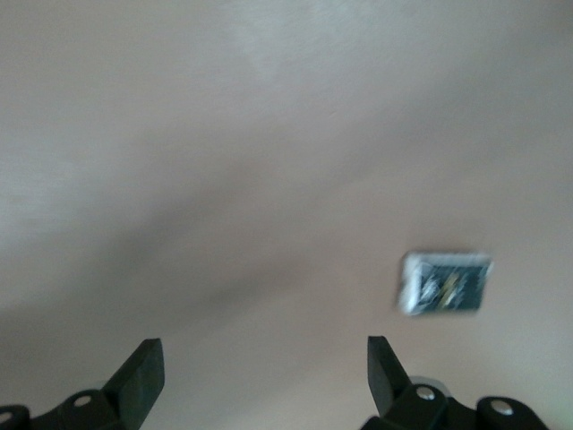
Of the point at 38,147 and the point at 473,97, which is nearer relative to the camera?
the point at 38,147

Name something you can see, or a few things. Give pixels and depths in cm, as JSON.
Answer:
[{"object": "black packet", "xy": [444, 284], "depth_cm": 33.0}]

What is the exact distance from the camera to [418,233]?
325 millimetres

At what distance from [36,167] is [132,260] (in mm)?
102

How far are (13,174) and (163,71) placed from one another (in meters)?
0.14

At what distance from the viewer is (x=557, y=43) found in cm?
28.0

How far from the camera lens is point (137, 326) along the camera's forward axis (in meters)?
0.32

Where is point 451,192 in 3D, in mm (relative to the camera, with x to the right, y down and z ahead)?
(149, -22, 316)

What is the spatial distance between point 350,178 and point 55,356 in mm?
316

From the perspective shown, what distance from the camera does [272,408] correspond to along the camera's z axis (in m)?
0.37

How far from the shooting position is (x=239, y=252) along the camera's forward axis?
12.16 inches

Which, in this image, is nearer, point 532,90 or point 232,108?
point 232,108

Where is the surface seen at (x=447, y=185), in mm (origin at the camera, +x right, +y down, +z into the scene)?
(144, -28, 313)

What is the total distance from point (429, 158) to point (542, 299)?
21.5 centimetres

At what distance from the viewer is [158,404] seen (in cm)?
35.1

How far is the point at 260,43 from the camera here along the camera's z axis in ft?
0.83

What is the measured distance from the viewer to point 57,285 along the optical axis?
0.30 metres

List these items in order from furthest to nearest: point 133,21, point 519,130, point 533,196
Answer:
point 533,196 > point 519,130 > point 133,21
